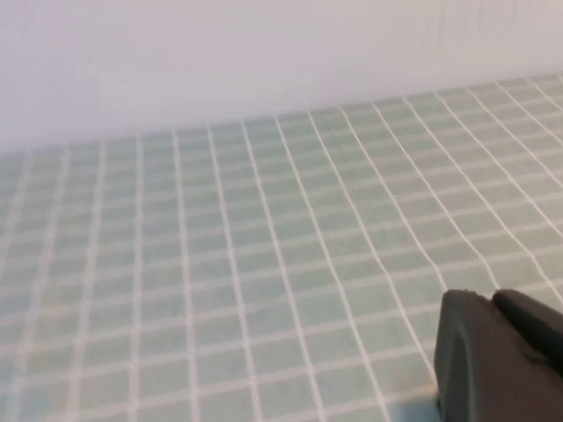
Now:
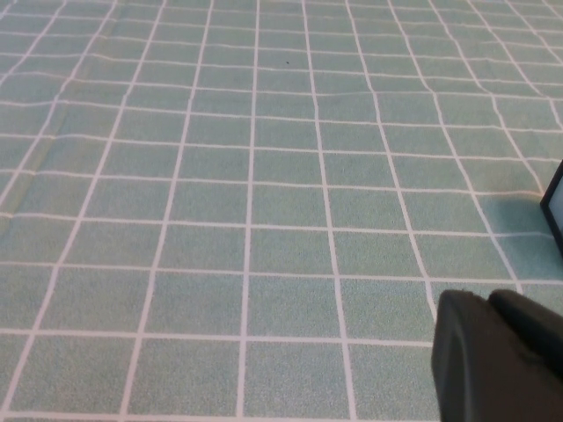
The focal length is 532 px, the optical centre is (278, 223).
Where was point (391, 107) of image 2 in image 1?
[306, 304]
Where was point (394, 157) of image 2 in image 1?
[316, 369]
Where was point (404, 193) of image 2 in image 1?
[328, 414]
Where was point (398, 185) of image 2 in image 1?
[322, 405]
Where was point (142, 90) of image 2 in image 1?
[90, 339]
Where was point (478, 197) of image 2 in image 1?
[388, 402]
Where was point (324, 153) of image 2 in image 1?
[257, 380]
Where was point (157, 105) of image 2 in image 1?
[106, 357]
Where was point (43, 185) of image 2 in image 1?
out of view
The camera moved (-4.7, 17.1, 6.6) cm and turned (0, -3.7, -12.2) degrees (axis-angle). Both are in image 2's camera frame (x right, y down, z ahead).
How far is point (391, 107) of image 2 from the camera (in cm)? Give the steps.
Same point in image 1: (306, 304)
Lens distortion: small
With the camera's turn undone = (306, 304) rotated by (0, 3.7, 12.2) degrees = (322, 312)
Parallax in y = 312 - 107 = 205 px
Pixels from centre = 312 - 223 = 89 px
Depth = (focal length * move down - pixels from centre * move ahead) / parallax = (532 * 17.1 - 89 * 6.6) / 205 = (9097.2 - 587.4) / 205 = 8509.8 / 205 = 41.5 cm
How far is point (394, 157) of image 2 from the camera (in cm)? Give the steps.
Same point in image 1: (316, 369)
Lens distortion: small
With the camera's turn undone = (316, 369) rotated by (0, 3.7, 12.2) degrees = (318, 378)
Parallax in y = 378 - 157 = 221 px
Pixels from centre = 378 - 223 = 155 px
Depth = (focal length * move down - pixels from centre * move ahead) / parallax = (532 * 17.1 - 155 * 6.6) / 221 = (9097.2 - 1023) / 221 = 8074.2 / 221 = 36.5 cm
